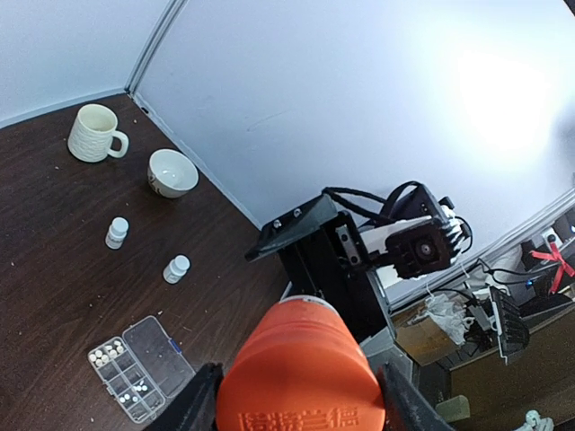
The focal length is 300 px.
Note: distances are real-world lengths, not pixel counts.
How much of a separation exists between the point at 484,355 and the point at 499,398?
2.067 feet

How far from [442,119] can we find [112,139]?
2.456 ft

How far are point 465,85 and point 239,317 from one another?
0.685 metres

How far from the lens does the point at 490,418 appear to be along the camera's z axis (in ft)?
5.864

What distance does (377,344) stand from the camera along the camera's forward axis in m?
0.212

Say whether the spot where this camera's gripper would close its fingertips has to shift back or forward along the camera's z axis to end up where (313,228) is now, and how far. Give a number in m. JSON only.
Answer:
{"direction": "forward", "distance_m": 0.117}

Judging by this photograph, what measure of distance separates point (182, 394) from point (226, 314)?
20.81 inches

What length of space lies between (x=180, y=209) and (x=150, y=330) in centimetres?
29.2

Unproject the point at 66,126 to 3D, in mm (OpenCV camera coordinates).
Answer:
(-522, -224, 525)

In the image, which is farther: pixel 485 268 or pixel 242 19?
pixel 485 268

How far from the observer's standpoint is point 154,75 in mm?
740

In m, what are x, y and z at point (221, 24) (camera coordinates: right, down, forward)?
(-0.185, -0.497, 0.625)

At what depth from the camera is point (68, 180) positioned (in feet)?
1.560

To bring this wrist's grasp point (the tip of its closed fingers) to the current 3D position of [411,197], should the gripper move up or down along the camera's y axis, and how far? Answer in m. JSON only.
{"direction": "up", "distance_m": 0.079}

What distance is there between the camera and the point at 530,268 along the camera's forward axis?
0.490m

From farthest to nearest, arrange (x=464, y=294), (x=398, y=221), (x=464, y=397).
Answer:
(x=464, y=397) > (x=464, y=294) > (x=398, y=221)

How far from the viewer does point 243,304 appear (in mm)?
617

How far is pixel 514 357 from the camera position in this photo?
0.542 metres

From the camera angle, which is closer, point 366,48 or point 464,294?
point 366,48

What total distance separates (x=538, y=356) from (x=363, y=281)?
291.8 cm

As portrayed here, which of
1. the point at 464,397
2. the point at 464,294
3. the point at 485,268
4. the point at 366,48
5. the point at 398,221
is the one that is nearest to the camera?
the point at 398,221

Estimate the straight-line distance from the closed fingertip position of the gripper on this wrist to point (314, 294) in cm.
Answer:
15.2

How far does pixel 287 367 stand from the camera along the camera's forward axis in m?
0.079

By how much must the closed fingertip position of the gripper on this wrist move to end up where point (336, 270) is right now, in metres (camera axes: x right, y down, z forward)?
(0.032, -0.016, 0.148)

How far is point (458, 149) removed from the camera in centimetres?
60.0

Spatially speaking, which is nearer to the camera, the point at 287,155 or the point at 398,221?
the point at 398,221

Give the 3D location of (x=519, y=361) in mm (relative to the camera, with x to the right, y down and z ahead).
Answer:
(2043, 1247, 2047)
